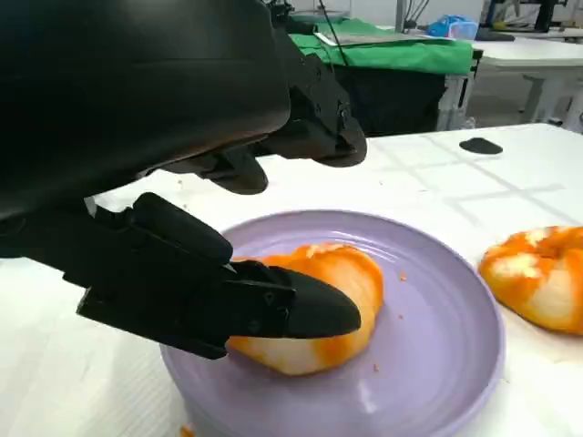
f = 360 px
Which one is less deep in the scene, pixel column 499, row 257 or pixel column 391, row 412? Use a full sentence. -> Between pixel column 499, row 257 and pixel column 391, row 412, the lens is nearest to pixel column 391, row 412.
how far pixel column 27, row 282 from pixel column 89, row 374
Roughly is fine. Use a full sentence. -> The straight-line distance between pixel column 27, row 282 and pixel column 89, row 374 is 12 cm.
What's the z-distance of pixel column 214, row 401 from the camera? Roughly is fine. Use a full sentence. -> The distance from the camera to pixel column 214, row 401 is 18 cm.
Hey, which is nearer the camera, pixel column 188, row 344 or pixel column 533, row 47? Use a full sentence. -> In this photo, of pixel column 188, row 344 and pixel column 533, row 47, the one closer to the camera is pixel column 188, row 344.
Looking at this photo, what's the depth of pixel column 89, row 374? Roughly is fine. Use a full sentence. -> In camera coordinates, pixel column 89, row 374 has a depth of 20 cm.
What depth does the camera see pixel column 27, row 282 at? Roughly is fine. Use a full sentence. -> Seen from the camera, pixel column 27, row 282 lies at a depth of 27 cm.
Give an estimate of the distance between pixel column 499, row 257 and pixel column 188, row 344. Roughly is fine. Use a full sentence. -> In the real scene, pixel column 499, row 257 and pixel column 188, row 344 are separated by 23 cm, point to point.
